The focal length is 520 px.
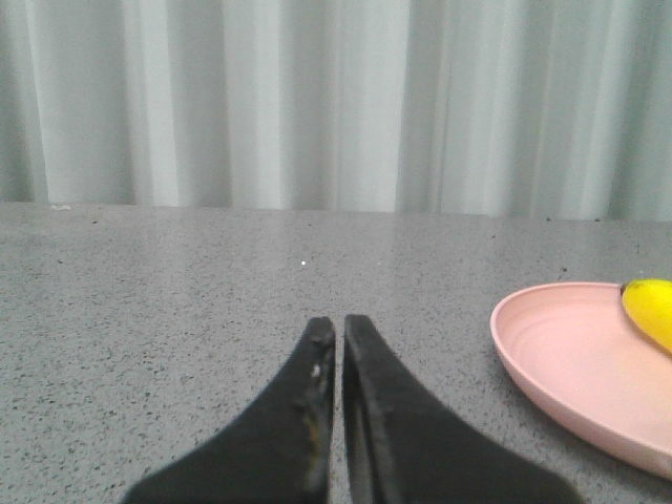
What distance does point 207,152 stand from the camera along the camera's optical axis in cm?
70.9

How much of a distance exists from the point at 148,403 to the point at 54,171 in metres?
0.526

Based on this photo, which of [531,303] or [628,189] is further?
[628,189]

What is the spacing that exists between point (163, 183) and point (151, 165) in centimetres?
2.8

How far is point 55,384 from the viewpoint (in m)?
0.305

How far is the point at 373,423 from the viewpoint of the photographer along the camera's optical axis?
74 mm

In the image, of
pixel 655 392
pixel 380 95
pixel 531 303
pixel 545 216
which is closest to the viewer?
pixel 655 392

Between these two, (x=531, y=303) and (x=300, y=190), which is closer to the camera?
(x=531, y=303)

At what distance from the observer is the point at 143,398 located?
0.962 ft

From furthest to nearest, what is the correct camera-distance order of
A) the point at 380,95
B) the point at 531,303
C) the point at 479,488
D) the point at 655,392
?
the point at 380,95, the point at 531,303, the point at 655,392, the point at 479,488

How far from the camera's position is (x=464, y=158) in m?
0.701

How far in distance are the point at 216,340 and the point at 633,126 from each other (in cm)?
60.7

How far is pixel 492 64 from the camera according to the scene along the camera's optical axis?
25.98 inches

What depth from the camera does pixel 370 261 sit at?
0.522m

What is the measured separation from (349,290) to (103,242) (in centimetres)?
28.4

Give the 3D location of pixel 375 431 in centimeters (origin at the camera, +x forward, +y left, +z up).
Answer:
(7.2, -0.5, -2.8)

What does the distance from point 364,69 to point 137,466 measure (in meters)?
0.551

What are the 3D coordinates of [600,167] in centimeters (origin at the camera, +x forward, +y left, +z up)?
(68.5, -34.5, 8.4)

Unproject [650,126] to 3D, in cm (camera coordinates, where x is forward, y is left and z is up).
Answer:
(68.4, -41.0, 13.7)

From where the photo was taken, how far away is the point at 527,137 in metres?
0.692

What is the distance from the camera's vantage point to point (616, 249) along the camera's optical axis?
0.583 m

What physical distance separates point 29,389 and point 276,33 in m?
0.500

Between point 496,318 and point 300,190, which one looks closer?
point 496,318
